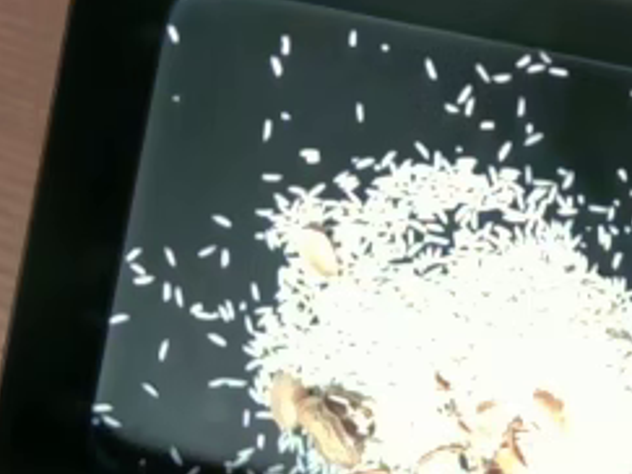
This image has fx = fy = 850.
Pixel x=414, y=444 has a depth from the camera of 27.8 centimeters.
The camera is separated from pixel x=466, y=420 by 27.2 centimeters.
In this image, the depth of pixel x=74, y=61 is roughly 27.3 centimeters.
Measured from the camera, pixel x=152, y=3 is 29.5 centimeters away.
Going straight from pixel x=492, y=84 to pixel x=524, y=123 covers 1.7 centimeters.
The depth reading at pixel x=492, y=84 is 27.6 centimeters.
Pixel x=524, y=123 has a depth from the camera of 27.3 centimeters.
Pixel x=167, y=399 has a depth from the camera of 30.2 centimeters.
